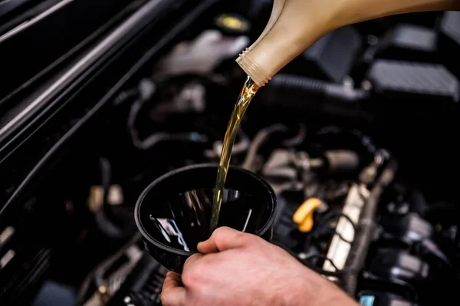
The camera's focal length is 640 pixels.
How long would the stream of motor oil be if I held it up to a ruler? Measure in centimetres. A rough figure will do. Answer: 16 cm
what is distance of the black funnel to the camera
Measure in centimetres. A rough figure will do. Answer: 71 cm
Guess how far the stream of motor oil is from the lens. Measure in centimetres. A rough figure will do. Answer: 65 cm
